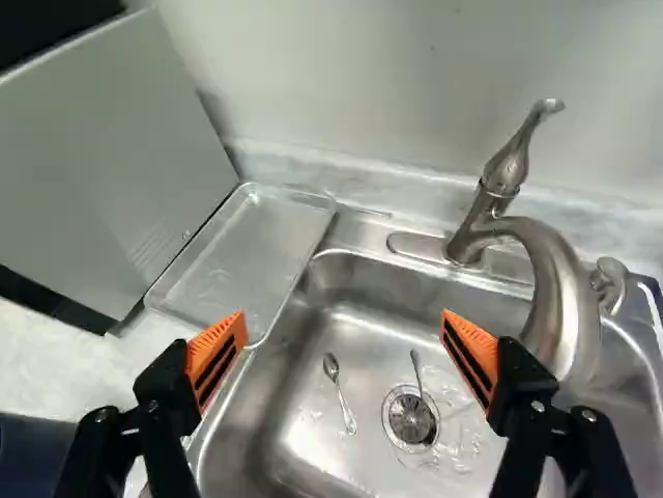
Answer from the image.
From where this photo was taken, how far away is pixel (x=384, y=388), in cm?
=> Roughly 52.1 cm.
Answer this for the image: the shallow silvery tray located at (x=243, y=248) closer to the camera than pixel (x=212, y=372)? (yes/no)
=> No.
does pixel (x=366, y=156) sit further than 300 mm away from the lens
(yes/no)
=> Yes.
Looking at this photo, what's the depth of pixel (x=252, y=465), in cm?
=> Around 40.7 cm.
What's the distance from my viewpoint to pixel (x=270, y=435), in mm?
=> 465 mm, roughly.
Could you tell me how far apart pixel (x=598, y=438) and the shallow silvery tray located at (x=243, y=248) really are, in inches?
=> ~19.5 in
